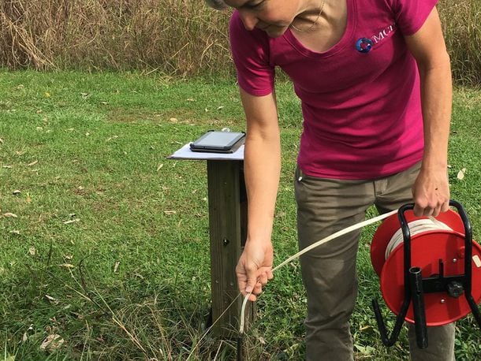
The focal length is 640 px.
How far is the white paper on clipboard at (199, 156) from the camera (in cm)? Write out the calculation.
Endpoints: (169, 155), (244, 157)
Physical size: about 31.3 cm
Apparent size = sqrt((244 - 169)^2 + (157 - 155)^2) = 75 px
Distance from the camera = focal length * physical size / apparent size = 640 * 31.3 / 75 = 267.1 cm
